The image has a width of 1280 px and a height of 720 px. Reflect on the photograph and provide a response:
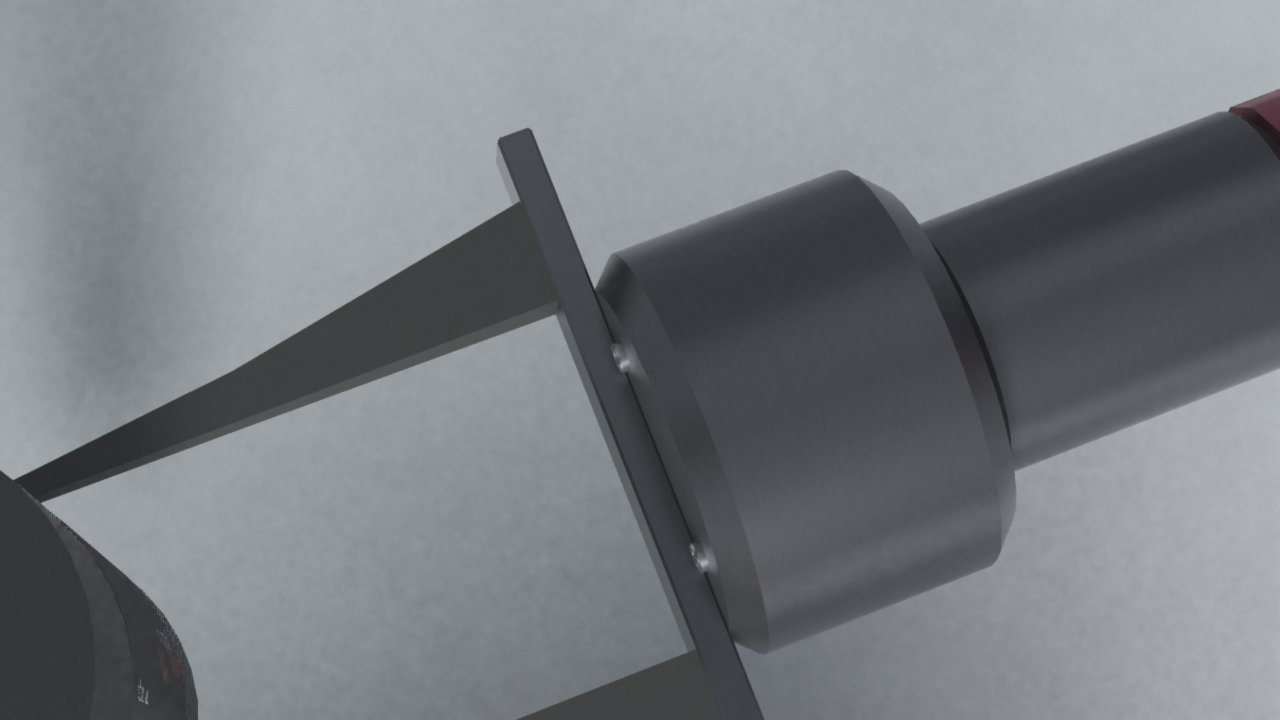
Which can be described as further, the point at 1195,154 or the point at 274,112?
the point at 274,112

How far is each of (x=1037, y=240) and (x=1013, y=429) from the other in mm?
30

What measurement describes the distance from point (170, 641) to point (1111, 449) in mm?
259

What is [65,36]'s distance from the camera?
0.632 meters

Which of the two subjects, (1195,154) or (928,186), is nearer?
(1195,154)

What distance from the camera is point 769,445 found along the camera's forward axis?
0.419 m

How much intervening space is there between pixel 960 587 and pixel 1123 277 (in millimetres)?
192

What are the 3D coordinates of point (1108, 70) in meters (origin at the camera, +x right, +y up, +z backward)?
(0.106, 0.066, -0.631)

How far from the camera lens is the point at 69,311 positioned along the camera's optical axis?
2.055ft

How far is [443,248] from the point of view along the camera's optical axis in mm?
450

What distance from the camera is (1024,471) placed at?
62.3 cm

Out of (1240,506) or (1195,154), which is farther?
(1240,506)

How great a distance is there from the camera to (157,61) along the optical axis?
2.073 ft

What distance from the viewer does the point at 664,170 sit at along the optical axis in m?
0.629

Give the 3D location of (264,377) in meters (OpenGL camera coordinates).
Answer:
(-0.060, -0.003, -0.445)

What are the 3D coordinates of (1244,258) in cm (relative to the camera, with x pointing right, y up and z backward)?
(9.6, 1.6, -44.2)

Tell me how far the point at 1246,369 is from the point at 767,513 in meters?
0.089

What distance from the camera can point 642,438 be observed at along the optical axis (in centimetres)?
44.5

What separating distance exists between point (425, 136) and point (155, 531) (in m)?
0.107

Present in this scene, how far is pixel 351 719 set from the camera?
61.8cm
